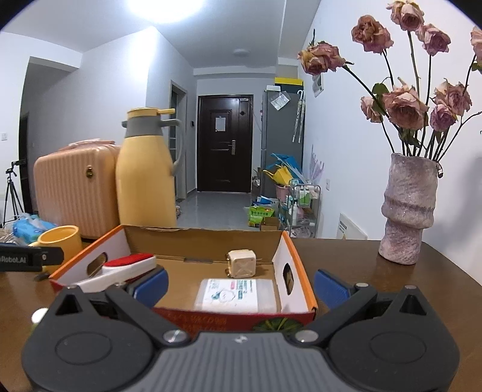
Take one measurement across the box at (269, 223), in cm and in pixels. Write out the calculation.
Physical size ≈ 19.3 cm
Edge pixels: (260, 223), (279, 223)
Apparent size = 279 − 260 = 19 px
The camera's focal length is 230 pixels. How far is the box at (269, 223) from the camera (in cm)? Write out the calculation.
Distance from the camera = focal length × physical size / apparent size = 230 × 19.3 / 19 = 233.6 cm
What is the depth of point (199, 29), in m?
2.316
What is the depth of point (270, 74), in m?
3.910
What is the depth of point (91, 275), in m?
0.304
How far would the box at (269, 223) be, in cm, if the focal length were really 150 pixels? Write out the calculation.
Distance from the camera = focal length × physical size / apparent size = 150 × 19.3 / 19 = 152.4 cm
